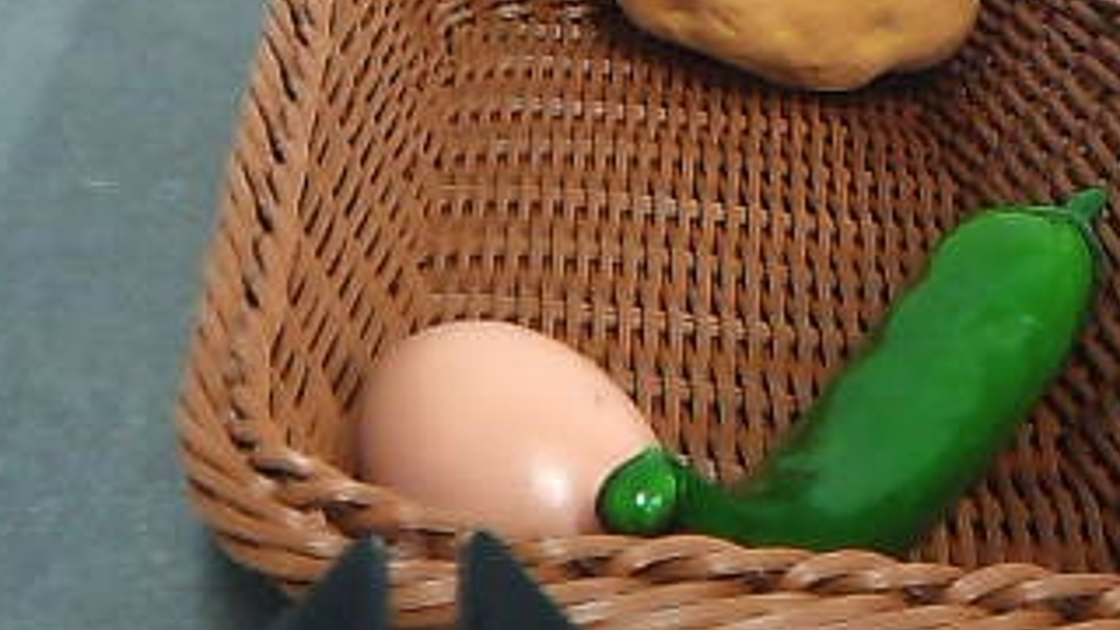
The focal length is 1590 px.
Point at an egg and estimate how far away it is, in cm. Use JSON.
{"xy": [481, 418], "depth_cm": 24.5}
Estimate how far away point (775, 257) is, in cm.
35.7
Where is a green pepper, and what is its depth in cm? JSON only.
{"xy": [971, 348], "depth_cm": 28.8}
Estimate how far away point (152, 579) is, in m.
0.272
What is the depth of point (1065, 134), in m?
0.358
